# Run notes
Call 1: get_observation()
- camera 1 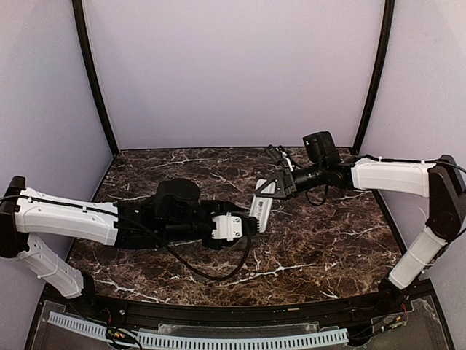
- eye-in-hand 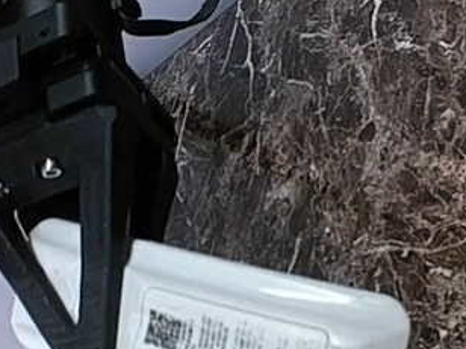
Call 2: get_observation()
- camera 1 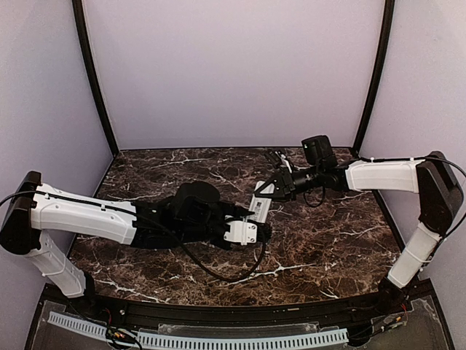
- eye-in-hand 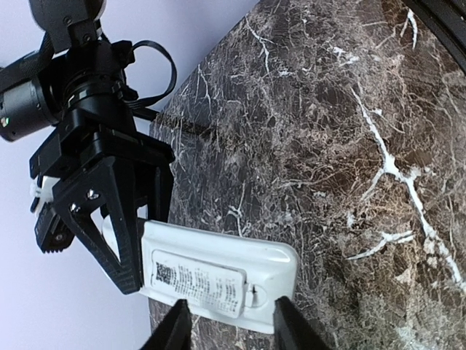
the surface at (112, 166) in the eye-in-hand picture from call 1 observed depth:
15.0 cm.
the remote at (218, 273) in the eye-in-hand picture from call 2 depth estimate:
11.2 cm.
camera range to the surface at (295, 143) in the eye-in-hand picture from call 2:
30.1 cm.
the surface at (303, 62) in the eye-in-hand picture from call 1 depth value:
47.7 cm.
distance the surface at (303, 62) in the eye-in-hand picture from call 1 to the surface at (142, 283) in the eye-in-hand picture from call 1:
36.4 cm.
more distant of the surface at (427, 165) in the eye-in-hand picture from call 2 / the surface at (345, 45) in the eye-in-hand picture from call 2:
The surface at (345, 45) in the eye-in-hand picture from call 2.
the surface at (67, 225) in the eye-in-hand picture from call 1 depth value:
17.0 cm.
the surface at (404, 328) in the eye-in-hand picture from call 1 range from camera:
13.4 cm.
